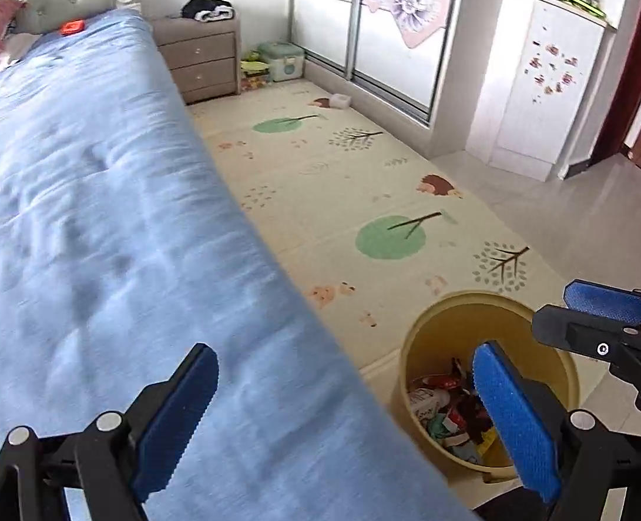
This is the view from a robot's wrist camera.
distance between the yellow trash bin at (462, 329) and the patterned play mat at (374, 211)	22.5 in
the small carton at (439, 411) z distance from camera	24.4 in
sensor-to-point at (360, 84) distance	60.4 in
